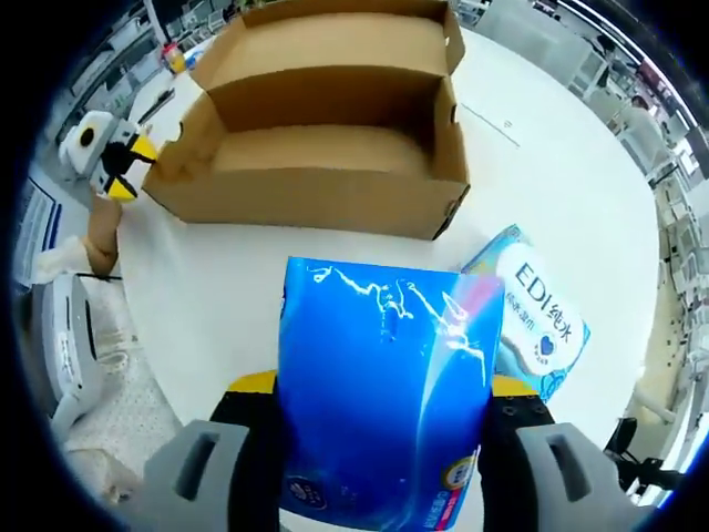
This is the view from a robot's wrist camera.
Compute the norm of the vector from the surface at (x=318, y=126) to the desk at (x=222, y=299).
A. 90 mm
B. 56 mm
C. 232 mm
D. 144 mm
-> C.
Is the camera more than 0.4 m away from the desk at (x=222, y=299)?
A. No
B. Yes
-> A.
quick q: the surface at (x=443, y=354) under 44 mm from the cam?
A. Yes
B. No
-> B.
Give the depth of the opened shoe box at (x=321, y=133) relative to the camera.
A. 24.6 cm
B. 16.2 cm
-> A.
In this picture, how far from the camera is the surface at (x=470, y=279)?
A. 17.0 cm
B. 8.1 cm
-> B.
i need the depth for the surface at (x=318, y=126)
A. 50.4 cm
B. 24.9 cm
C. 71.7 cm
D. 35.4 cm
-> B.
